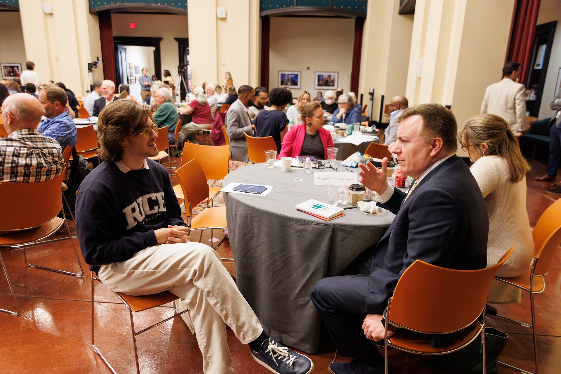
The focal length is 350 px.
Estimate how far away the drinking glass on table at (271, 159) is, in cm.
294.5
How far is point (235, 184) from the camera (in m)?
2.299
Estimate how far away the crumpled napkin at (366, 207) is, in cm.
199.2
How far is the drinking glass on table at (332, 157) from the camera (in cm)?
312.7
